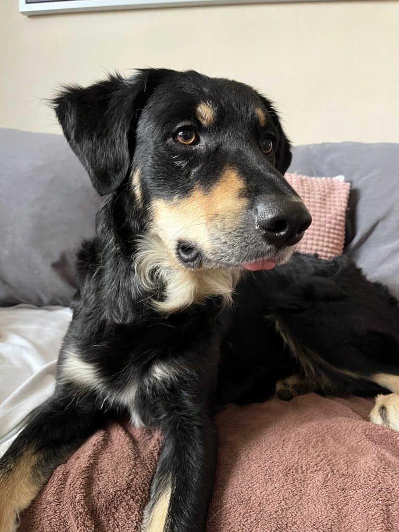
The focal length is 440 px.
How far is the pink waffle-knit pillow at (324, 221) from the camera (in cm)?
69.3
